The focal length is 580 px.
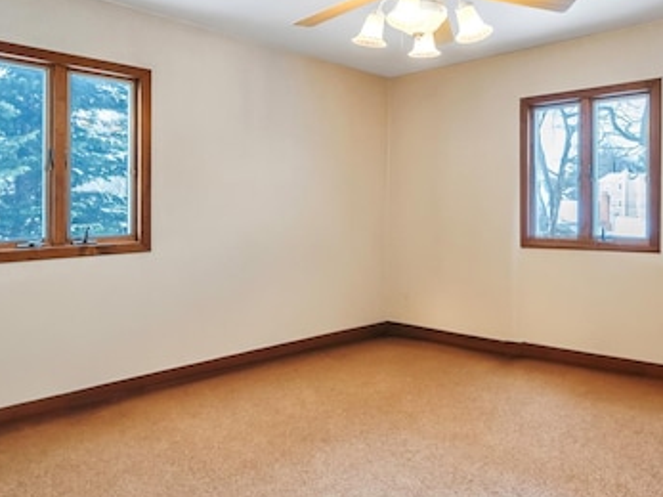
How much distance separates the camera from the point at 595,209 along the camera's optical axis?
4041 millimetres

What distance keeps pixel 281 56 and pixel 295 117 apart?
0.48 m

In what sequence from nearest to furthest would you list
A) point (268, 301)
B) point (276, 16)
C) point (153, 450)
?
point (153, 450), point (276, 16), point (268, 301)

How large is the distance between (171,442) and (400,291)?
276cm

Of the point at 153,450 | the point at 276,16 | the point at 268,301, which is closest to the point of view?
the point at 153,450

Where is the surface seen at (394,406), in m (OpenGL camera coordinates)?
(0.38, -0.91, -3.44)

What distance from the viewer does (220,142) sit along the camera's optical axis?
4.10m

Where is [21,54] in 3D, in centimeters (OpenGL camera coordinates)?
(-167, 106, -318)

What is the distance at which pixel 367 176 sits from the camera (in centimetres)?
518

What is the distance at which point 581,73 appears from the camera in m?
3.97

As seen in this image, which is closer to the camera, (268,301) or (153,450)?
(153,450)

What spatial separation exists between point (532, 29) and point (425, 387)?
2509mm

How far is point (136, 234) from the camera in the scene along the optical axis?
375cm

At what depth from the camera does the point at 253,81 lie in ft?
13.9

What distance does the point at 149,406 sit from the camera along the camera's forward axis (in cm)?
354

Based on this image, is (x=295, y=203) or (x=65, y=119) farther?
(x=295, y=203)

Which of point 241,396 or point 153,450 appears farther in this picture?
point 241,396

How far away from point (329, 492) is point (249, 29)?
2.95 m

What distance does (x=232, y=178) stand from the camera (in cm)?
419

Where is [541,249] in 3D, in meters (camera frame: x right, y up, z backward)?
(1.61, 0.00, -4.31)

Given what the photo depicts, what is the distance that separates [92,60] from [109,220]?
0.97 meters

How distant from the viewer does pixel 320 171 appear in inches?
188

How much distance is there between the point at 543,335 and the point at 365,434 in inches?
77.5
